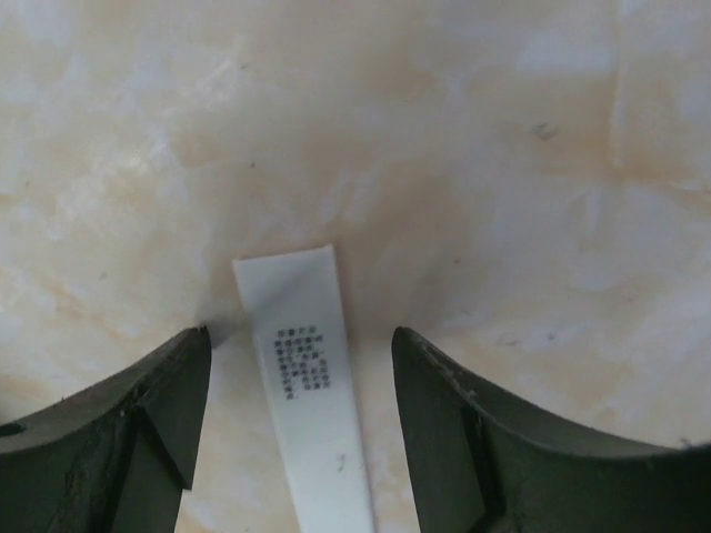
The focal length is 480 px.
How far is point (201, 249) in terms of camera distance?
0.14 metres

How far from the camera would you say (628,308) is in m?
0.16

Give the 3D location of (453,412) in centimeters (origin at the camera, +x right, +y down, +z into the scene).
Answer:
(1.8, 2.6, 8.9)

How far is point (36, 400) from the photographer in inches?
5.99

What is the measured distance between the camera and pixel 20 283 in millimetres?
134

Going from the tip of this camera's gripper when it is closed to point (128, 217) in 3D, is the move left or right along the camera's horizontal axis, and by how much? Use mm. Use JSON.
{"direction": "left", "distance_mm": 46}

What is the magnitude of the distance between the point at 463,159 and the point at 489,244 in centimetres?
2.7

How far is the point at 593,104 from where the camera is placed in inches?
5.13

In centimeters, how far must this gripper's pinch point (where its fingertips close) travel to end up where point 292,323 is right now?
0.4

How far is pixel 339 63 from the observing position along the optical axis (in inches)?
4.69

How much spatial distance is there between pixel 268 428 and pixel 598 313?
0.12 m

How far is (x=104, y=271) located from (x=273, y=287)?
5.0 centimetres

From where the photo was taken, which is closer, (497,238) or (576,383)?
(497,238)

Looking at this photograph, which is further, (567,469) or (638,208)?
(638,208)

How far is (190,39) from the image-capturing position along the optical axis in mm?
113

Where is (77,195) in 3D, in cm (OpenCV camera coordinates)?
(-7.7, -1.9, 12.5)

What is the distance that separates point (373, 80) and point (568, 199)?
6.5cm

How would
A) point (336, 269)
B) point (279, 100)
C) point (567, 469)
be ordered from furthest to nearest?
point (336, 269) > point (279, 100) > point (567, 469)

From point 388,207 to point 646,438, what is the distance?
0.13 meters

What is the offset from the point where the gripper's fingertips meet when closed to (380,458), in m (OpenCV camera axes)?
(0.027, 0.049, 0.029)

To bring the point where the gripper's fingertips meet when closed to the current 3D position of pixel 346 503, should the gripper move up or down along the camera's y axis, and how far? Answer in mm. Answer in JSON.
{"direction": "down", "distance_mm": 71}

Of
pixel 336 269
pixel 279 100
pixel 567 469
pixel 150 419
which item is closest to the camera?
pixel 567 469

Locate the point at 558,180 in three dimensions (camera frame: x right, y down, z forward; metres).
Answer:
(0.056, -0.024, 0.138)

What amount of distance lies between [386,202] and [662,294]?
93 millimetres

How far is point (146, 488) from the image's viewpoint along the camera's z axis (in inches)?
3.45

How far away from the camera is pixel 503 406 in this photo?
8.8 centimetres

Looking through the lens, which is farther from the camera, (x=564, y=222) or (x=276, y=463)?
(x=276, y=463)
